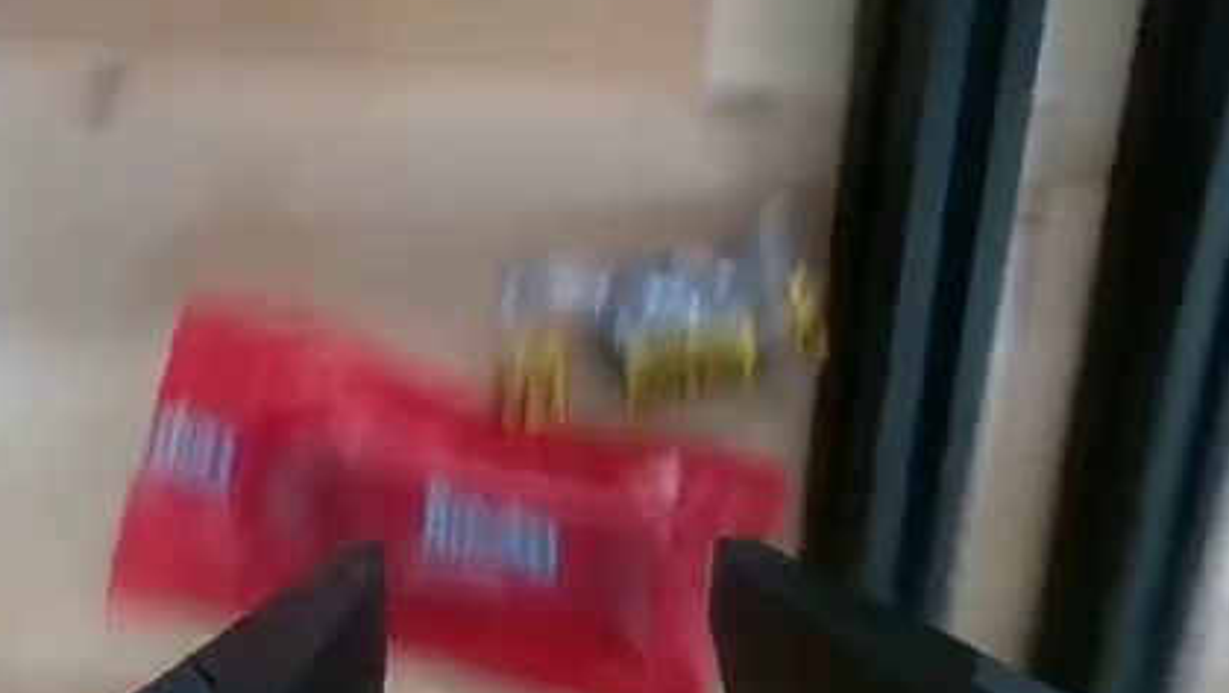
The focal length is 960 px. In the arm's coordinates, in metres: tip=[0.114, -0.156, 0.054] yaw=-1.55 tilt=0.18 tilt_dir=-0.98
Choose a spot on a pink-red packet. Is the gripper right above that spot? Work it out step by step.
Pink-red packet: pixel (429, 535)
Going straight down, the gripper lands at: (485, 433)
Offset right in the image ≈ -0.010 m
Offset up in the image ≈ -0.018 m
Image right, in the arm's axes = (cos(yaw), sin(yaw)) = (cos(-1.55), sin(-1.55)) = (0.021, -1.000)
Image up, in the arm's axes = (-sin(yaw), cos(yaw)) = (1.000, 0.021)
Move = offset right × image right + offset up × image up = -0.010 × (0.021, -1.000) + (-0.018) × (1.000, 0.021) = (-0.018, 0.010) m
New position = tip + move = (0.114, -0.156) + (-0.018, 0.010) = (0.096, -0.146) m
Distance to move = √((-0.018)² + 0.010²) = 0.021 m
Lined up (within 0.02 m)? 0.021 ≥ 0.02, so no
